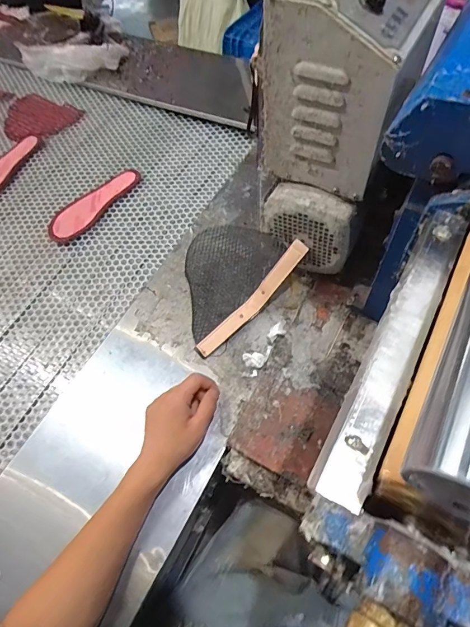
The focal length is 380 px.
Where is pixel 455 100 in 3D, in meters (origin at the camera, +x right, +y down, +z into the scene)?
(0.170, -0.164, 0.296)

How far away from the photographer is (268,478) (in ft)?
1.560

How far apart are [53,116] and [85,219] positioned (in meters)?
0.353

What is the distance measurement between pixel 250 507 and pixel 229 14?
1.346 metres

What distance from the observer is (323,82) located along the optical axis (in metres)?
0.392

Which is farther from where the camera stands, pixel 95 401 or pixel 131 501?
pixel 95 401

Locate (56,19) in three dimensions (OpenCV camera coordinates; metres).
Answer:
(-0.444, -0.731, 0.957)

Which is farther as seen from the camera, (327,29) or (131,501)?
(131,501)

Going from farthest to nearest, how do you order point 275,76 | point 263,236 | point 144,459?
point 263,236 > point 144,459 > point 275,76

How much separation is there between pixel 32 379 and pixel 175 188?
0.459 metres

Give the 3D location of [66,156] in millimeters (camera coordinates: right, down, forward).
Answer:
(-370, -344, 843)

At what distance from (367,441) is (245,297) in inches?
14.62

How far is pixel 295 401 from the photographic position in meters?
0.514

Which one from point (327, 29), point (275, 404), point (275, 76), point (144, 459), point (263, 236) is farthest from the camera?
point (263, 236)

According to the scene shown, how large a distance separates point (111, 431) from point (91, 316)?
216mm

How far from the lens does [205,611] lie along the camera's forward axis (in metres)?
0.471

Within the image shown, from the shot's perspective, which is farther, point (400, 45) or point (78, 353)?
point (78, 353)

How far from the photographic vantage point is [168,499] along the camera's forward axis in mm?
483

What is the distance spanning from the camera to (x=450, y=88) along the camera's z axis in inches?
11.94

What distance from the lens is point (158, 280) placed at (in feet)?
2.129

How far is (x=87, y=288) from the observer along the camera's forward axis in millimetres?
691

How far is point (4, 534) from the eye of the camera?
470mm

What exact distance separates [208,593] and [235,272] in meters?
0.441
